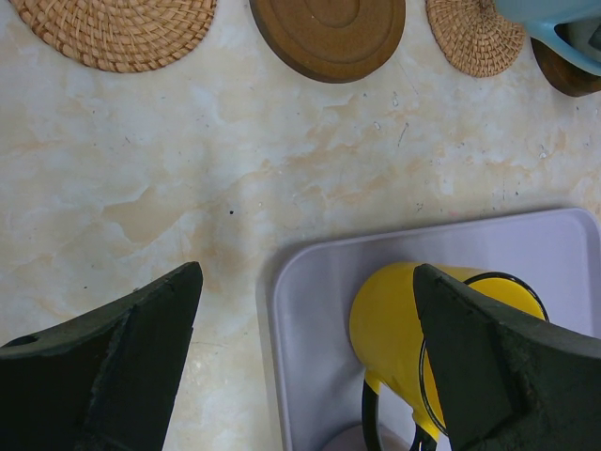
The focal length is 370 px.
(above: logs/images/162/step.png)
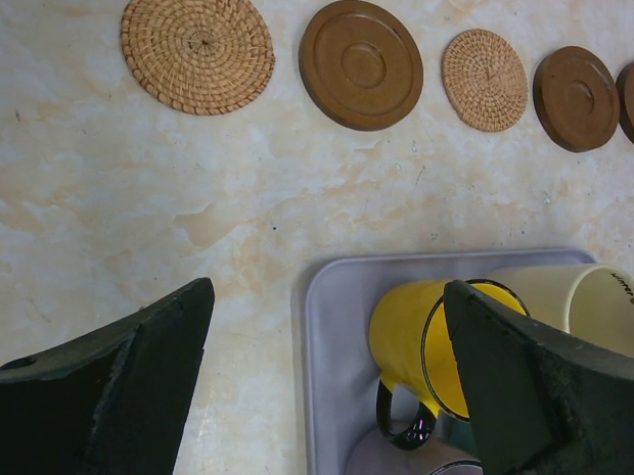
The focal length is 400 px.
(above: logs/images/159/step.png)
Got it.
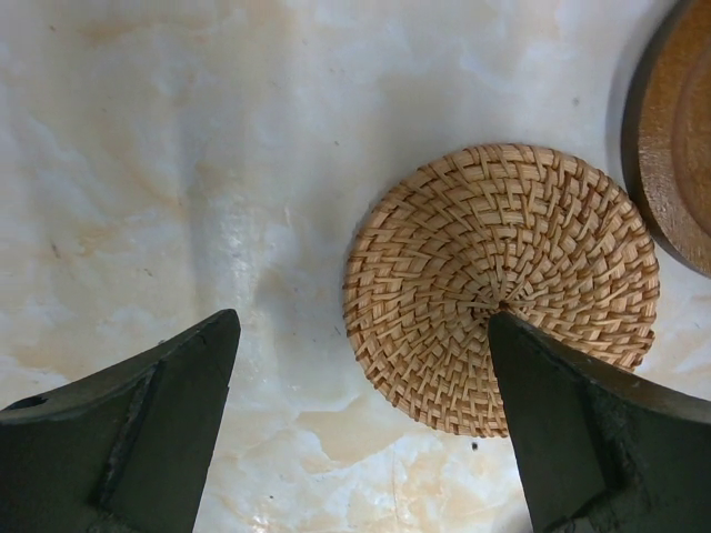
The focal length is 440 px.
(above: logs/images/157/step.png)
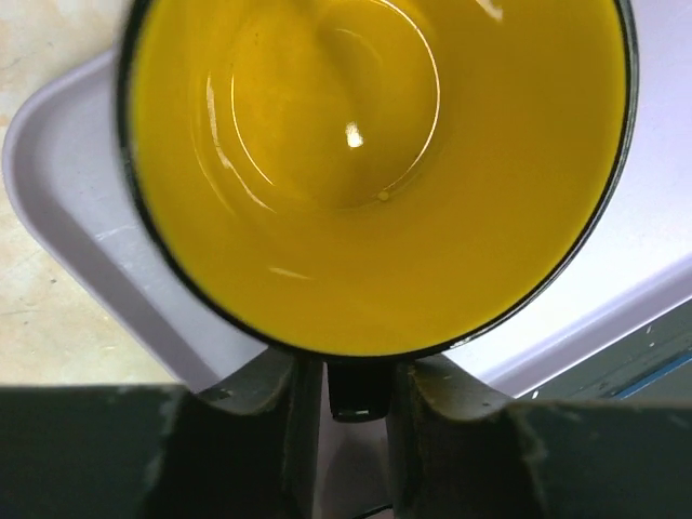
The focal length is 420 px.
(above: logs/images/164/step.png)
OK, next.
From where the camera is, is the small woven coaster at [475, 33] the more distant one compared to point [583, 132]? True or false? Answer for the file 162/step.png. false
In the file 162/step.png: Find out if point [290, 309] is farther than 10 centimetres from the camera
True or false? true
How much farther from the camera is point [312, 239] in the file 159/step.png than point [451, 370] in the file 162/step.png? 20.0 centimetres
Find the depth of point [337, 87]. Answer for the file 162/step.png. roughly 25.0 centimetres
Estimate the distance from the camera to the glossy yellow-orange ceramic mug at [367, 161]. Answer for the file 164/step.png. roughly 14.7 centimetres
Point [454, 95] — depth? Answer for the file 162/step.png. roughly 28.4 centimetres
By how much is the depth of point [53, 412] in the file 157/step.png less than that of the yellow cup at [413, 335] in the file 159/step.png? 18.0 centimetres
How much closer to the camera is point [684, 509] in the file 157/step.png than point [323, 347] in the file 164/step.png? 2.2 centimetres
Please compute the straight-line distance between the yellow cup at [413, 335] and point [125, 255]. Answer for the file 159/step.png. roughly 19.6 centimetres
